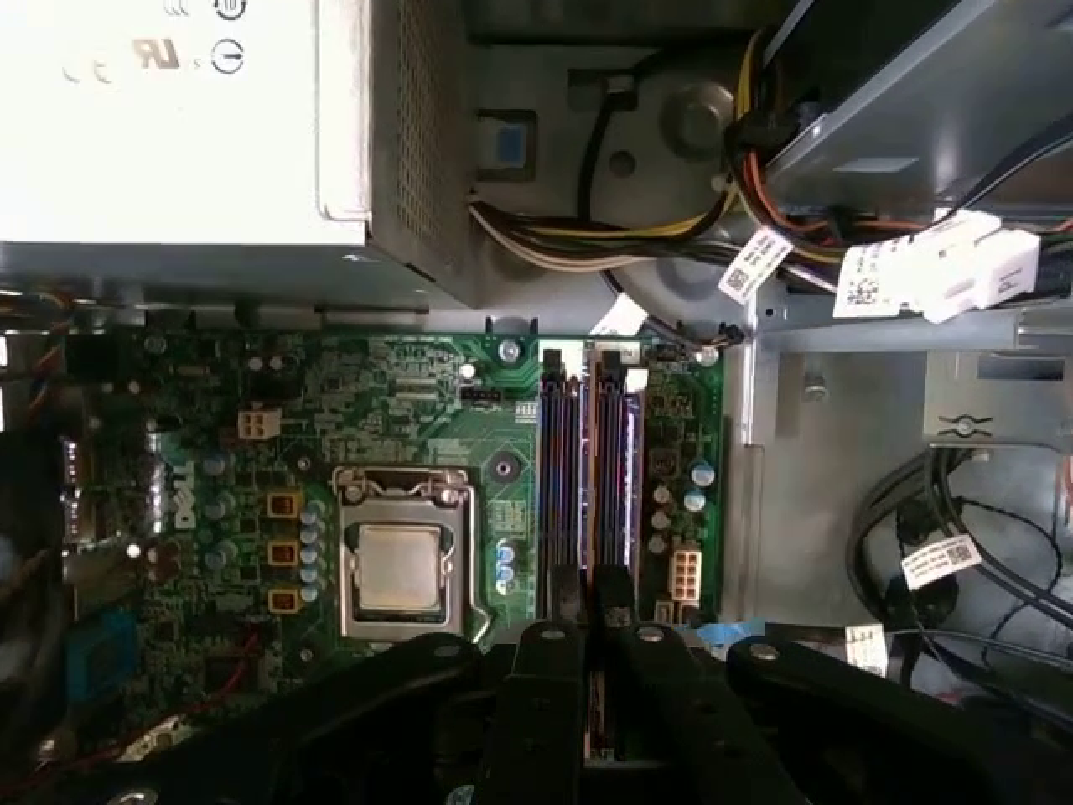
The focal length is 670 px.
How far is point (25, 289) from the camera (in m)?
0.179
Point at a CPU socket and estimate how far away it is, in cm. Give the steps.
Pixel: (408, 519)
Endpoints: (340, 557), (477, 549)
Size in the image = sqrt((477 - 340)**2 + (557 - 549)**2) = 137 px
Physical size ~ 5.1 cm
Distance from the camera = focal length * physical size / size in the image = 670 * 5.1 / 137 = 24.9 cm
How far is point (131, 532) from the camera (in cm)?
25.2
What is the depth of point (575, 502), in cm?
24.2
